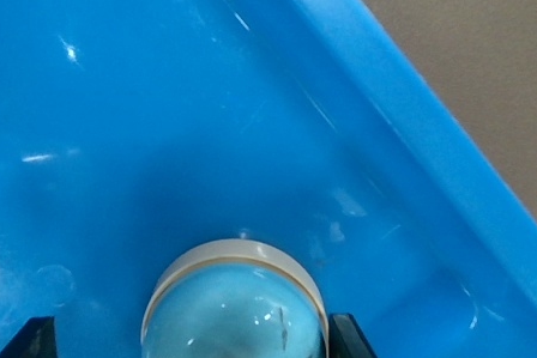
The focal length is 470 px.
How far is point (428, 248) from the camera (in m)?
0.16
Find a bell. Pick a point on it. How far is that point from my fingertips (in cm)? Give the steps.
Where the fingertips would meet: at (191, 323), depth ≈ 16.4 cm
Bell: at (237, 339), depth ≈ 12.9 cm
Forward = object depth - fingertip depth = 12.9 - 16.4 = -3.5 cm
Right of the fingertips ≈ 1.5 cm
Down from the fingertips ≈ -0.8 cm
Straight-line distance = sqrt(forward^2 + right^2 + down^2) = sqrt((-3.5)^2 + 1.5^2 + (-0.8)^2) = 3.9 cm
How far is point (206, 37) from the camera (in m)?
0.15
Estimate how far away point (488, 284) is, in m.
0.14
